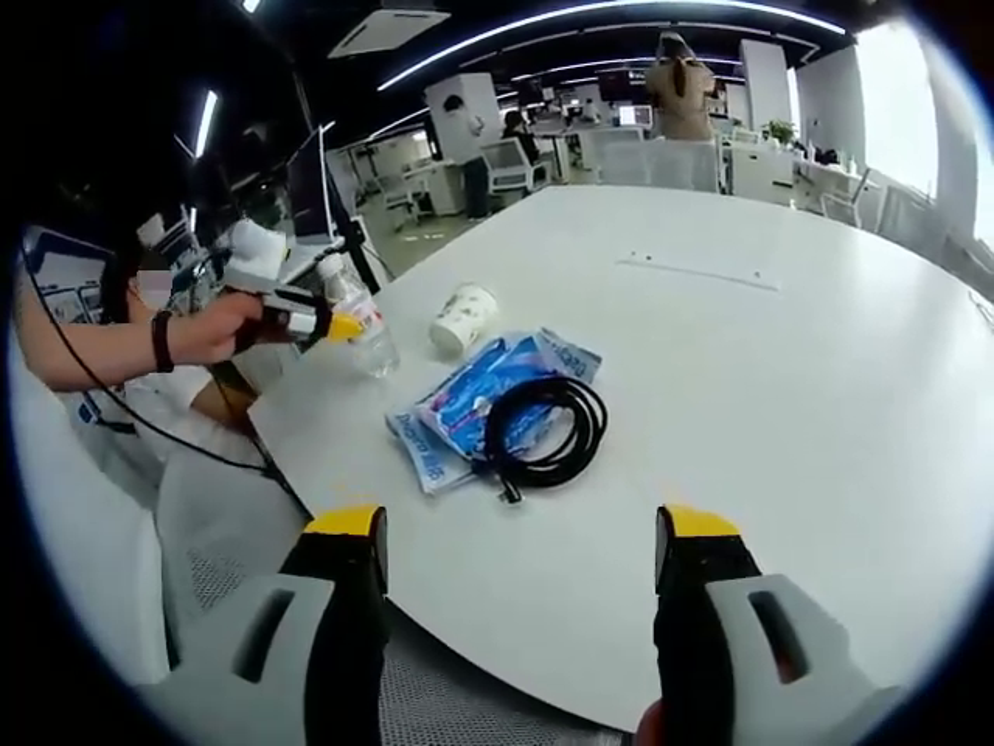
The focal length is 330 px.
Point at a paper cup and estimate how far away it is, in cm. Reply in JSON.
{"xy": [468, 314], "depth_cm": 40.7}
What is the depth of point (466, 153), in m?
3.045
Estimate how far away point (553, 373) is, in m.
0.334
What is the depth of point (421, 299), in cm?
58.9
